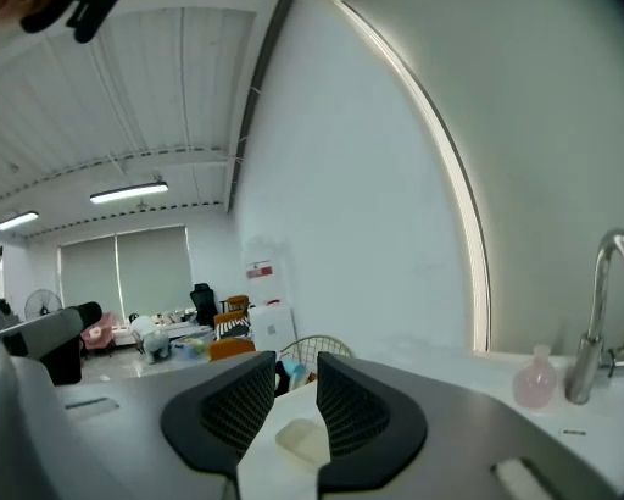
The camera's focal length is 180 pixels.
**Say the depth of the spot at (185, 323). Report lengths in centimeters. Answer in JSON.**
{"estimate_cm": 344.2}

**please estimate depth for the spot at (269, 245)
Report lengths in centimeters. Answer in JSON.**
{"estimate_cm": 131.7}

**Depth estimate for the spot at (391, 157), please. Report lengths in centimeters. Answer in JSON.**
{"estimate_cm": 49.5}

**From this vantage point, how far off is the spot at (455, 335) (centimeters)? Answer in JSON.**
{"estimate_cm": 35.6}

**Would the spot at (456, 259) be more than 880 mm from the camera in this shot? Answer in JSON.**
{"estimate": false}

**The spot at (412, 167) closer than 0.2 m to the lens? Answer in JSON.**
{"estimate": false}

